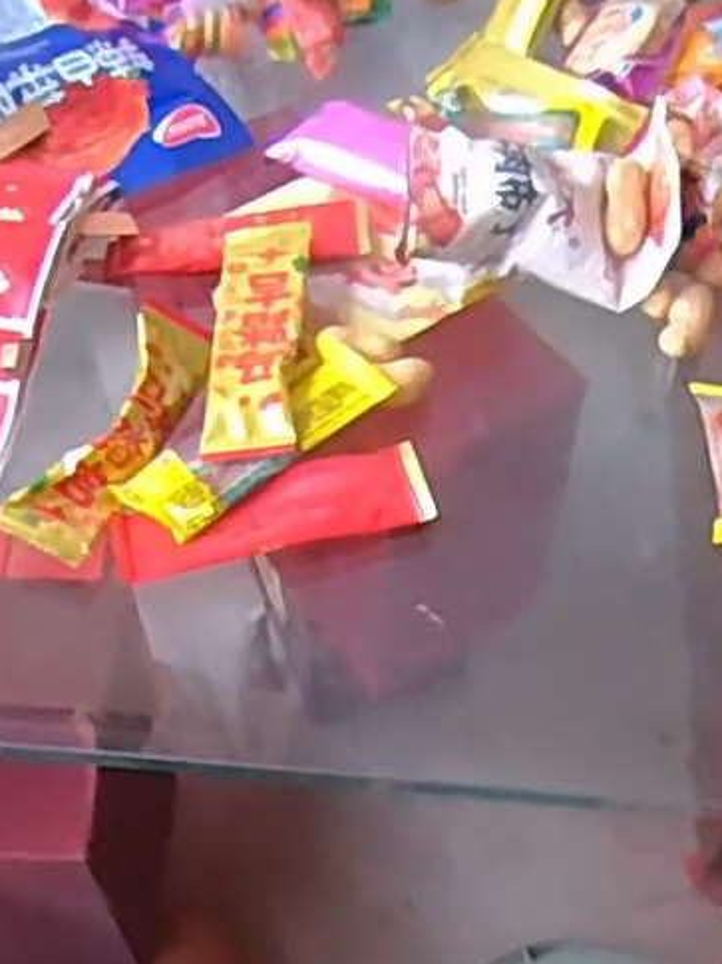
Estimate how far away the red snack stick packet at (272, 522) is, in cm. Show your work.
Opposite edges: (110, 547), (428, 483)
Real size ≈ 11.0 cm
Apparent size = √((428 − 110)² + (547 − 483)²) = 324 px
Focal length ≈ 1200 px
Depth = focal length × real size / apparent size = 1200 × 11.0 / 324 = 40.7 cm
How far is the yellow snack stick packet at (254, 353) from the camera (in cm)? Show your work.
Opposite edges: (265, 215), (246, 458)
Real size ≈ 8.8 cm
Apparent size = √((265 − 246)² + (458 − 215)²) = 244 px
Depth = focal length × real size / apparent size = 1200 × 8.8 / 244 = 43.3 cm
